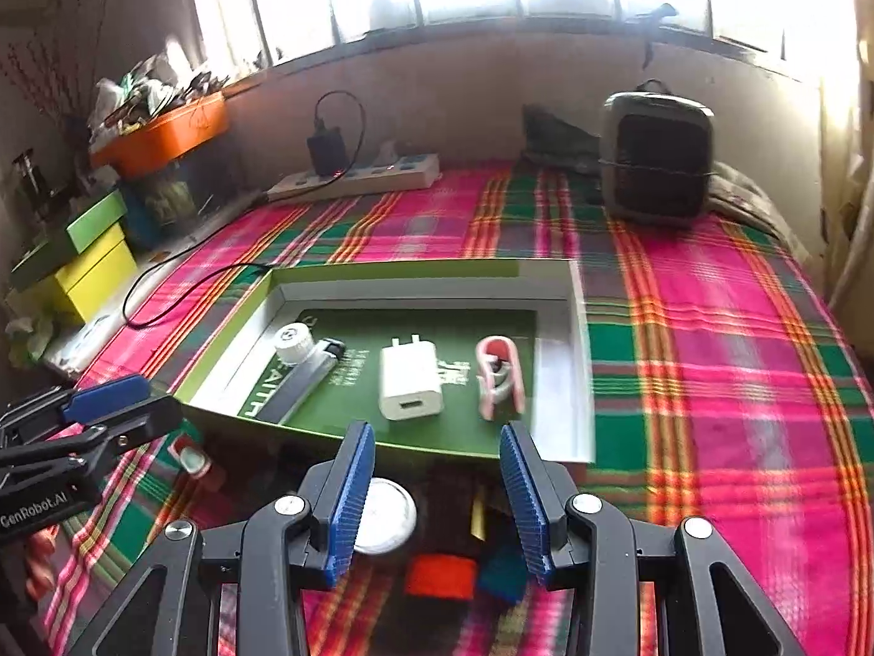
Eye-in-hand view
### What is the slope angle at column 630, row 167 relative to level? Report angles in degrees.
Around 84°.

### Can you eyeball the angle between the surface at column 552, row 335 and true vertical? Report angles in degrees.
Around 86°.

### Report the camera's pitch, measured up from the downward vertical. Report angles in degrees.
Around 49°.

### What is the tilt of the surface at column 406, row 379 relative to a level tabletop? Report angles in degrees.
Around 0°.

